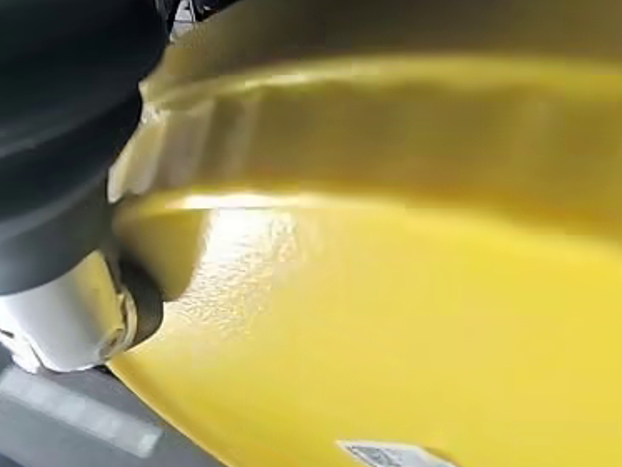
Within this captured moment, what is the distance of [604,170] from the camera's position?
5.2 centimetres

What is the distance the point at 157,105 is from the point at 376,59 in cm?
3.9

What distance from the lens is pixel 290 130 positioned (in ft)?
0.216

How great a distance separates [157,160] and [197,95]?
12mm

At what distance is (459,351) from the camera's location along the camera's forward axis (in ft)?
0.296

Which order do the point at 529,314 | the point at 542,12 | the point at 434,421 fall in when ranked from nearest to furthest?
the point at 542,12, the point at 529,314, the point at 434,421

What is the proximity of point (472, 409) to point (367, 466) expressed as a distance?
0.183ft

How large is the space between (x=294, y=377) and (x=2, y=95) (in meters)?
0.094

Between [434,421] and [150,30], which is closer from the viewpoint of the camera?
[150,30]

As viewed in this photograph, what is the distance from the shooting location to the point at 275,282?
0.096m

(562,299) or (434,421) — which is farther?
(434,421)

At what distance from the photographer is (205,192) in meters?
0.072

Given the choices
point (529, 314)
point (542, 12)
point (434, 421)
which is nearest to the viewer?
point (542, 12)

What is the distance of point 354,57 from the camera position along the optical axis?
63 millimetres

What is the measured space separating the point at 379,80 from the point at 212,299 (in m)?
0.066

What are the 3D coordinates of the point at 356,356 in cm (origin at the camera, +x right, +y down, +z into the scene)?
(0.9, 2.4, 10.5)

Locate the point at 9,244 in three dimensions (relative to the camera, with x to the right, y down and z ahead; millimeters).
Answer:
(-37, 1, 63)

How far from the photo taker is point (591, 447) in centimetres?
9.9

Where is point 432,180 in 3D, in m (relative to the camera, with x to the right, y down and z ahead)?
(0.013, -0.006, 0.056)

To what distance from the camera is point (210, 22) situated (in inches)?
3.32

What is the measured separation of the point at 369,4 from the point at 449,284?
0.132ft

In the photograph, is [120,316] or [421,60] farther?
[120,316]

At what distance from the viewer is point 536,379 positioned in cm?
8.9
